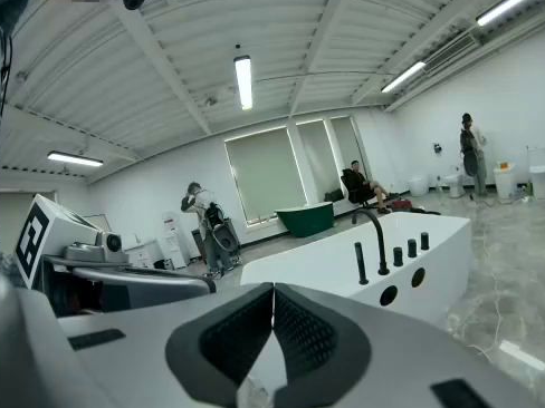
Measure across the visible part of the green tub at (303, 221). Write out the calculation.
True size ≈ 107.3 cm
Edges: (283, 224), (333, 216)
Size in pixels = √((333 − 283)² + (224 − 216)²) = 51 px
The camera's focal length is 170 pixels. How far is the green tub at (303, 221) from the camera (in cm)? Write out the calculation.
Depth = focal length × true size ÷ size in pixels = 170 × 107.3 ÷ 51 = 357.7 cm
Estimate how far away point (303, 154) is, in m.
4.077
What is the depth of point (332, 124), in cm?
420.7
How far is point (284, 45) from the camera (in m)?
1.785
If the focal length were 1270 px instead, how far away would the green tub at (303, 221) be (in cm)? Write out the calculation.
Depth = focal length × true size ÷ size in pixels = 1270 × 107.3 ÷ 51 = 2672.0 cm
